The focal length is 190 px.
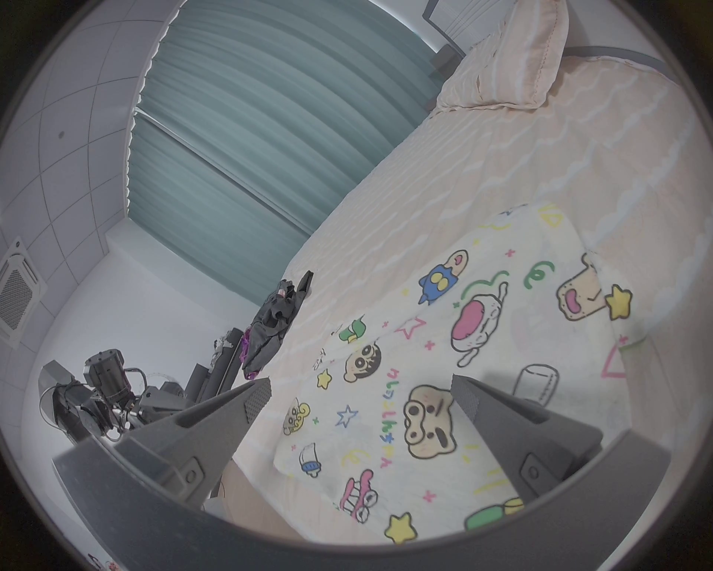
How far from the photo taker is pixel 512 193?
0.171 meters

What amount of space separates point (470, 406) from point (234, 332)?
9.187 feet

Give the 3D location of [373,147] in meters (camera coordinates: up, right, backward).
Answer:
(1.007, 0.127, -1.219)

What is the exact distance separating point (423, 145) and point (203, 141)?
6.039ft

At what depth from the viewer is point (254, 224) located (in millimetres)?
1725

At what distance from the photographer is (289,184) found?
1453 mm

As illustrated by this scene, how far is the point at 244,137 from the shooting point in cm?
116.3

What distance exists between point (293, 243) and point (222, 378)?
180.8cm

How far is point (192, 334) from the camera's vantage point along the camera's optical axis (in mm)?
1995

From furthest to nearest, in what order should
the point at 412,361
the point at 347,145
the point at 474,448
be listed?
the point at 347,145
the point at 412,361
the point at 474,448

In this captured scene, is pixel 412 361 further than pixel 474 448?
Yes

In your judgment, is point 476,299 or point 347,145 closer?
point 476,299

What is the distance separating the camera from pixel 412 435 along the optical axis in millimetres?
107

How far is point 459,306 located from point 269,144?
1.738m

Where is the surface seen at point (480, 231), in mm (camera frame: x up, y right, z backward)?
(48, 109, -148)

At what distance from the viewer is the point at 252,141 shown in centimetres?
119.2

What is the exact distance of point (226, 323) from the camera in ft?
7.368

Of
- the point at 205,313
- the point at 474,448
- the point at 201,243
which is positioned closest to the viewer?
the point at 474,448

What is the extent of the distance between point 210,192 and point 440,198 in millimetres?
2116

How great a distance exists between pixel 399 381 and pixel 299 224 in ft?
5.808

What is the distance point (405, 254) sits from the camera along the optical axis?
0.289m

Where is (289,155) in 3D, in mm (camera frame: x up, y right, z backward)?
(1020, -528, -1286)

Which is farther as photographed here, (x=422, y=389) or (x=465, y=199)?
(x=465, y=199)
